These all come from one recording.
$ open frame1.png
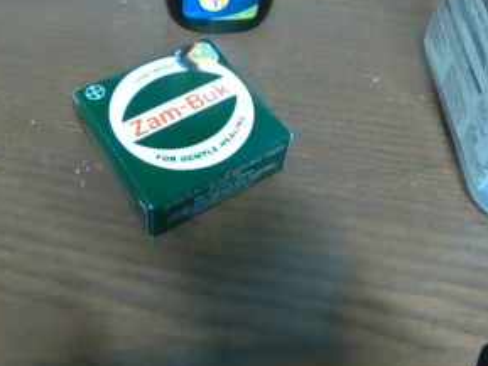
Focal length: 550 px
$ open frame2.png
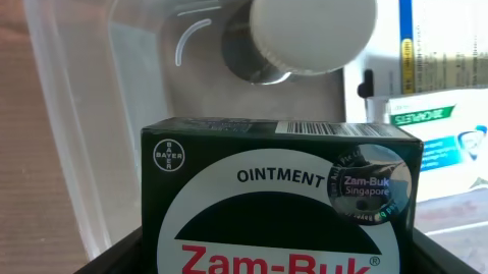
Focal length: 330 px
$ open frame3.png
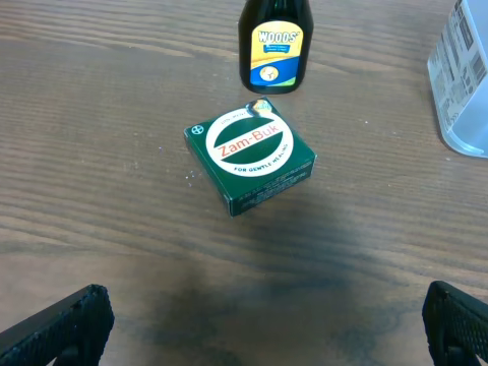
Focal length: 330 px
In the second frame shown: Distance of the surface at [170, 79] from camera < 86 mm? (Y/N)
N
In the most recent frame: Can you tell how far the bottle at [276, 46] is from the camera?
233 mm.
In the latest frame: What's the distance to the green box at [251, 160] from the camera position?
Approximately 208 mm.
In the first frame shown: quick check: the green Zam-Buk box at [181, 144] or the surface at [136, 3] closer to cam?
The green Zam-Buk box at [181, 144] is in front.
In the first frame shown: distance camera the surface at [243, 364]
That's 191 mm.
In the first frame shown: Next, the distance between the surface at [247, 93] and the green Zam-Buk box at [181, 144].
Roughly 36 mm.
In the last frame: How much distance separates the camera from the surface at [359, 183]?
Somewhere near 227 mm.
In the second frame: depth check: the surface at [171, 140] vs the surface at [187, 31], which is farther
The surface at [187, 31] is more distant.
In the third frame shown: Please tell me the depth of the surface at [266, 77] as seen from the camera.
Somewhere near 256 mm.
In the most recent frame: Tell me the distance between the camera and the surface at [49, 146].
The camera is 246 mm from the surface at [49, 146].
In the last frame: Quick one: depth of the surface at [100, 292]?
Roughly 94 mm.
